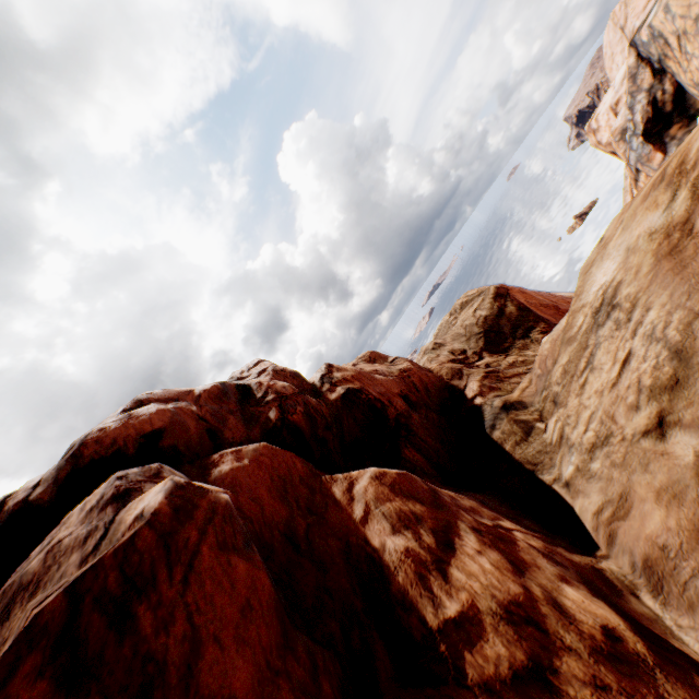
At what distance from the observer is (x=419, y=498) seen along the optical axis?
7605 millimetres

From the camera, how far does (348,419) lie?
12.3m

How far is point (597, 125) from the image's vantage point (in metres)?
33.2

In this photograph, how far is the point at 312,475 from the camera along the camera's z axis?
28.0 ft

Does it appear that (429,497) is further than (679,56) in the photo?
No

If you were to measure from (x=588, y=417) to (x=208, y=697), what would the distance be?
9080 mm

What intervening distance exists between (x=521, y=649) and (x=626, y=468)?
4.52 m

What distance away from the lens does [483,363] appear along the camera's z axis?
18.2 metres

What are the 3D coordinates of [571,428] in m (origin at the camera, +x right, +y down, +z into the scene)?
(5.86, 2.09, 9.21)

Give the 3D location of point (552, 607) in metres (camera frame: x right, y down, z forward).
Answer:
(2.93, 3.74, 5.05)

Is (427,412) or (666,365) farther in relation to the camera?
(427,412)

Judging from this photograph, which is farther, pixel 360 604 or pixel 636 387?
pixel 636 387

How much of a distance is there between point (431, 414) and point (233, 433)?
8815 mm

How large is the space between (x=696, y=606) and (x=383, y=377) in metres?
11.6

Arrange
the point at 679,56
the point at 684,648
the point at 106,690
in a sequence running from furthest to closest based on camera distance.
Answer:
the point at 679,56
the point at 684,648
the point at 106,690

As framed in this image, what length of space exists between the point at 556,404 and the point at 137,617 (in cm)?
1092

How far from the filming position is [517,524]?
8.17 metres

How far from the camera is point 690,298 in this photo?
6375mm

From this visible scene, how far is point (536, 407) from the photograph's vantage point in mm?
11938

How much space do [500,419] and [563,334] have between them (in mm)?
3629

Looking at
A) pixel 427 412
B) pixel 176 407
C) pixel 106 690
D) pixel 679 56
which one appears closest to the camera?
pixel 106 690

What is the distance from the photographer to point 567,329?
35.2 feet

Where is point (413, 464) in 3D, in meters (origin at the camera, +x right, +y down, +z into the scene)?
(2.08, 3.76, 11.39)
